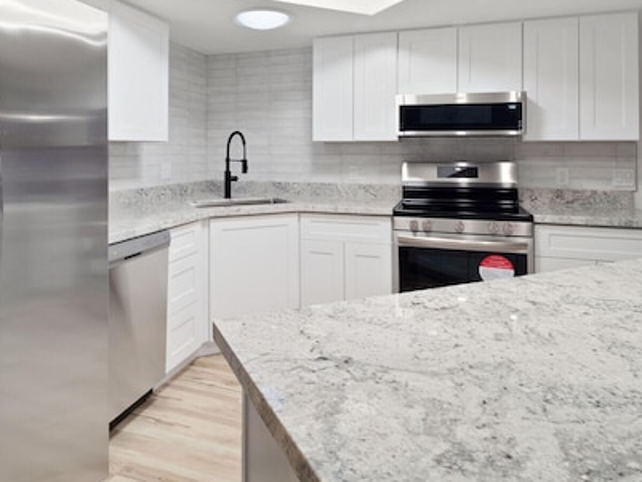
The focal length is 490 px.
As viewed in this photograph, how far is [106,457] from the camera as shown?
1.80m

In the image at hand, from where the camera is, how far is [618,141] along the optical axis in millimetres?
3301

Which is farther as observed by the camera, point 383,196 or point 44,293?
point 383,196

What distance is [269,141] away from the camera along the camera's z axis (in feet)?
12.9

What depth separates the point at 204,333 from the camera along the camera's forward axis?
10.0ft

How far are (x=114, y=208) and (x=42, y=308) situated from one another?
1541 mm

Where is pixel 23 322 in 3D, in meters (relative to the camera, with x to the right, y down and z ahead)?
(-0.87, 0.24, 1.38)

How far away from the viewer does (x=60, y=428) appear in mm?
1550

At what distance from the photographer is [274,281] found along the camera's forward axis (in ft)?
10.8

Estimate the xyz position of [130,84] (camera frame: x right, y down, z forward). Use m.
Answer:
(-1.06, -0.87, 2.55)

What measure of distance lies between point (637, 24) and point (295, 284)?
2654 millimetres

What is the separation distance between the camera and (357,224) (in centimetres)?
325

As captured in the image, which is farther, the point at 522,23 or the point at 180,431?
the point at 522,23

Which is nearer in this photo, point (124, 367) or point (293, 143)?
point (124, 367)

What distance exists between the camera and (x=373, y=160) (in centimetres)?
377

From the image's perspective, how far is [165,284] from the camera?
2.49 meters

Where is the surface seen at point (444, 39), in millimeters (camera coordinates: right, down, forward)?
(811, -1354, 3234)

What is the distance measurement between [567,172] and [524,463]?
3325mm

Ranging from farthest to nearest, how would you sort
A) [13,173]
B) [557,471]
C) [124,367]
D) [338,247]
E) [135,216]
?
[338,247] > [135,216] > [124,367] > [13,173] > [557,471]

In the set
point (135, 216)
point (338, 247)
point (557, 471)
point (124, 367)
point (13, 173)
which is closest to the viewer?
point (557, 471)

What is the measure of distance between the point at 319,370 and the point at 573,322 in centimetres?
54

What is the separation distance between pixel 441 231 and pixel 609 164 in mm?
1306

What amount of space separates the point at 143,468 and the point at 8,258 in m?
1.14
